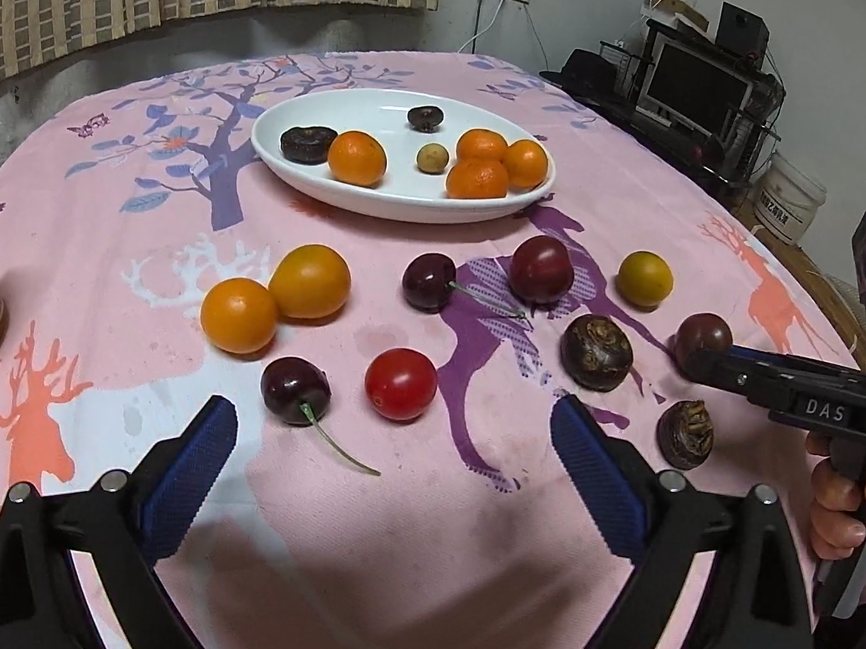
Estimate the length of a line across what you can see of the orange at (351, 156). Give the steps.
Physical size: about 4.1 cm
Edge pixels: (328, 152), (386, 163)
Size in pixels = sqrt((386 - 328)^2 + (163 - 152)^2) = 59 px
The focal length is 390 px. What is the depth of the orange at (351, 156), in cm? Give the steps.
Depth = focal length * physical size / size in pixels = 390 * 4.1 / 59 = 27.1 cm
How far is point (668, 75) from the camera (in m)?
1.06
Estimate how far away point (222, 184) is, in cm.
26.9
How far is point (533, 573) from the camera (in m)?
0.11
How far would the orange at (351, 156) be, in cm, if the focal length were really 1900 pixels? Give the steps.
Depth = focal length * physical size / size in pixels = 1900 * 4.1 / 59 = 132.0 cm
